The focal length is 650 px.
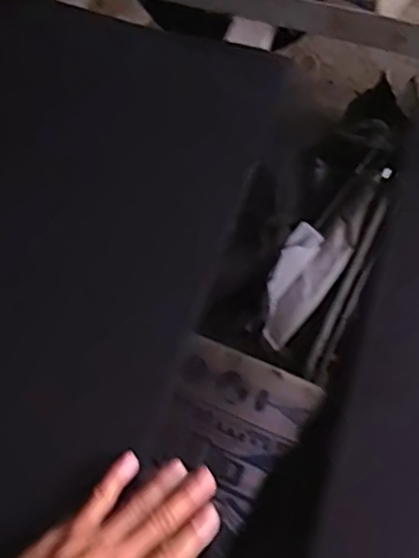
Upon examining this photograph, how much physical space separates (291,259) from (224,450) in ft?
1.407

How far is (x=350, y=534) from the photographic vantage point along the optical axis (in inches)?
22.76

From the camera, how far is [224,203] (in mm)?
1069

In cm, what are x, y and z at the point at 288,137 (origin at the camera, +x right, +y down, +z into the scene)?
(19.0, -34.6, 157.0)

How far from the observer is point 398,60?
82.58 inches

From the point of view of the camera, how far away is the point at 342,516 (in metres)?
0.581

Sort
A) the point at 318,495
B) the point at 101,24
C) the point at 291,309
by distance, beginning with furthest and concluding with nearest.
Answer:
the point at 291,309 > the point at 101,24 > the point at 318,495

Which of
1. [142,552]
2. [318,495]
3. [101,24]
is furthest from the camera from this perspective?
[101,24]

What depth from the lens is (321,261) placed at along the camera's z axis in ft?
4.604

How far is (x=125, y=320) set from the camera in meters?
1.067

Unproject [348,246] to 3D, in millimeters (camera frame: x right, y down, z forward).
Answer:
(297, -75, 1429)

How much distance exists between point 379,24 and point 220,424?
670 millimetres

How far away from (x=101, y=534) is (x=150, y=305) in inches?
23.41

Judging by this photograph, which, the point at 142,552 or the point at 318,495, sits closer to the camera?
the point at 142,552

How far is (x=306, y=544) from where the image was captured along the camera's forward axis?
0.565 meters

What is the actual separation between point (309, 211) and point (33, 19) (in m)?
0.729

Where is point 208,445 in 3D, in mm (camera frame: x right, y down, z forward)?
(-5, 266, 1102)

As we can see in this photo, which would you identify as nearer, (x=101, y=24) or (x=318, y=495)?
(x=318, y=495)

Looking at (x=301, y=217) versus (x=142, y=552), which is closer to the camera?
(x=142, y=552)

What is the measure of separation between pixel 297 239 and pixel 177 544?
0.919 m

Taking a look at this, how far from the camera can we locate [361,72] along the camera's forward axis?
2.101 meters

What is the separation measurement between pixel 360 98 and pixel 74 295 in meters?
1.147

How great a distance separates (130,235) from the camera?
1.051 m
